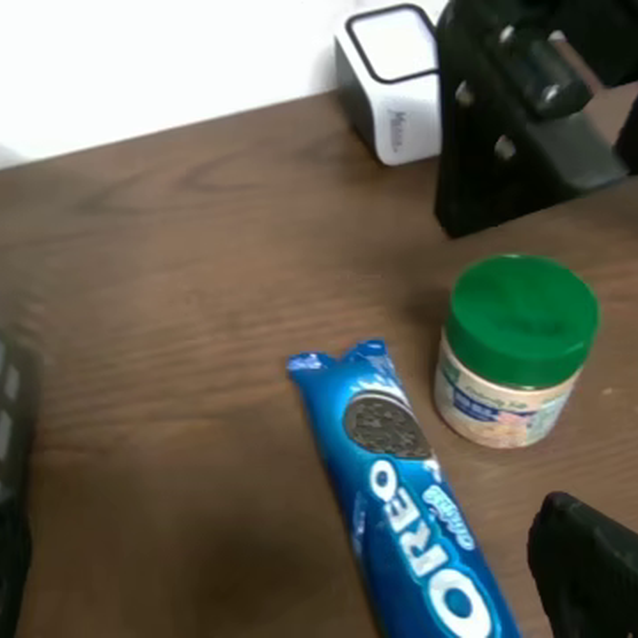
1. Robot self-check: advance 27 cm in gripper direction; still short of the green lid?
No.
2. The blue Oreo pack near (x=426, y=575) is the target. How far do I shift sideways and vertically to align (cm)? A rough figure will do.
6 cm right, 13 cm down.
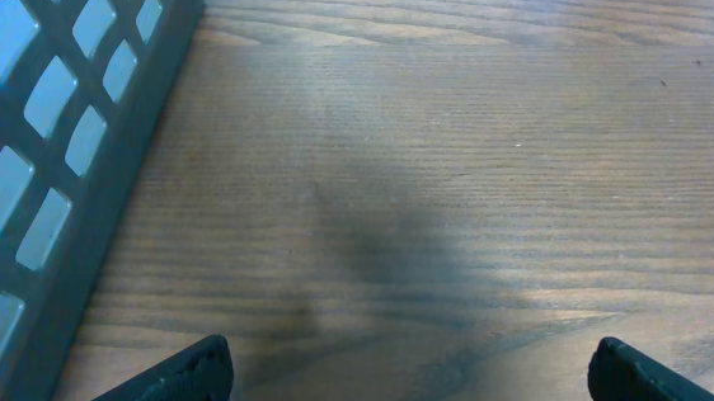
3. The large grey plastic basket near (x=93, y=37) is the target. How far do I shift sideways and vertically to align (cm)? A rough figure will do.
11 cm left, 6 cm up.
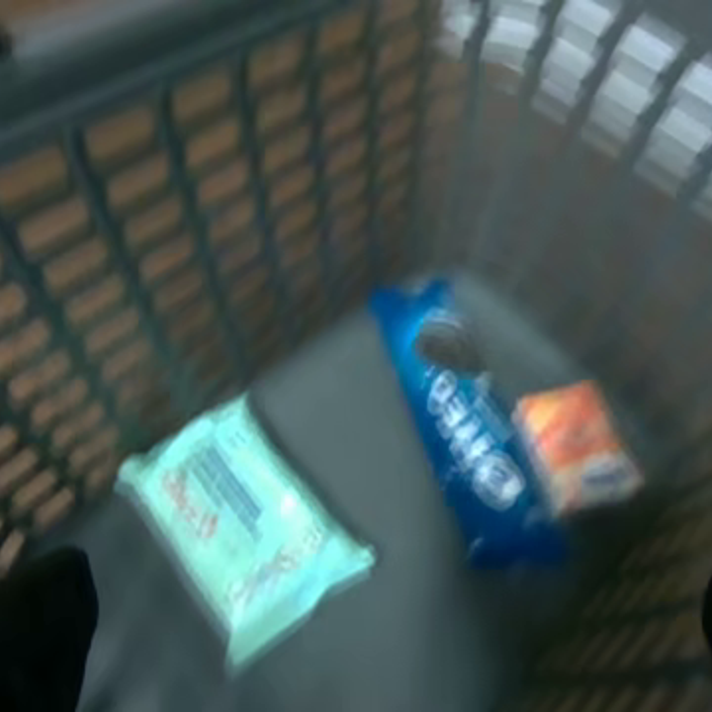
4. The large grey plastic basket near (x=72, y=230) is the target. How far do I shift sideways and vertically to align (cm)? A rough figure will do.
13 cm left, 1 cm up.
